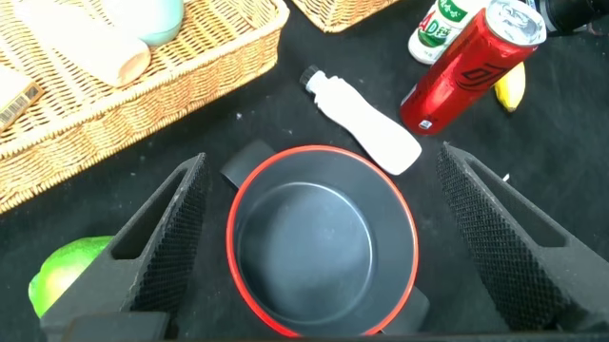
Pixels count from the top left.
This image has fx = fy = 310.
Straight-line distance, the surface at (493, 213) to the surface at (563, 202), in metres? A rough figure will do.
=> 0.39 metres
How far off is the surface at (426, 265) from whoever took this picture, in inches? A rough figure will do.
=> 12 inches
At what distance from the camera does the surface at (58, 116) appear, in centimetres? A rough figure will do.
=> 28 centimetres
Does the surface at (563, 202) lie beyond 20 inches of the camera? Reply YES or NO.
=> NO
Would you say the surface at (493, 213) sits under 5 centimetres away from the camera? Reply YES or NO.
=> NO
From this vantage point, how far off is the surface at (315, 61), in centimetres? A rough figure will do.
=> 38 centimetres
